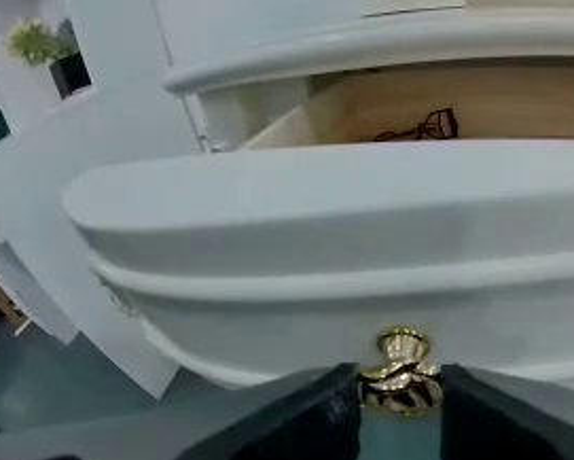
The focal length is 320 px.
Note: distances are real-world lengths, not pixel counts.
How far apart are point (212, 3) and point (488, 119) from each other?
745 mm

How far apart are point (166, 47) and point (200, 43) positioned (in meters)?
0.127

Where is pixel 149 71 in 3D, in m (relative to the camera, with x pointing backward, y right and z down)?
(-0.830, -0.393, -0.414)

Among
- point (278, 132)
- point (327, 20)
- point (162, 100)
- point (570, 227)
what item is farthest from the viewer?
point (162, 100)

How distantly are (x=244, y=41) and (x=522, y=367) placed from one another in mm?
841

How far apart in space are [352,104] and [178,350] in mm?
281

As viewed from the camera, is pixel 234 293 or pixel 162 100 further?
pixel 162 100

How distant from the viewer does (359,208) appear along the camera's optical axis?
0.097 metres

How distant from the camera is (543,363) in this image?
9.9 centimetres

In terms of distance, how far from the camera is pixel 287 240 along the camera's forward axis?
4.37 inches

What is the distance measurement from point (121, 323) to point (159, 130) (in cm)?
51.2

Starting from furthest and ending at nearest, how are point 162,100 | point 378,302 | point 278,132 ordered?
point 162,100 → point 278,132 → point 378,302

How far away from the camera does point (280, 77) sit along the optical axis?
0.260 meters

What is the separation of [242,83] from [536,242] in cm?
28.1

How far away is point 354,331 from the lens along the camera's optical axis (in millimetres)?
121

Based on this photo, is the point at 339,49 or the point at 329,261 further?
the point at 339,49

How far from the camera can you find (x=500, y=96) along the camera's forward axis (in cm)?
24.1

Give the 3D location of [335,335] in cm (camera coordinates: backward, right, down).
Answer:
(-12.5, 1.8, 4.3)

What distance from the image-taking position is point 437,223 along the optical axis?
0.292ft

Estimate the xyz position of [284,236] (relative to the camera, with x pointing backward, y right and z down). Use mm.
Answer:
(-110, -1, 2)

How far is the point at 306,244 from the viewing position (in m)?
0.109

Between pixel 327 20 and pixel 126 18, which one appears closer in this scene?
pixel 327 20

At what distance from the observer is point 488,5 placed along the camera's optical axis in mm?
356
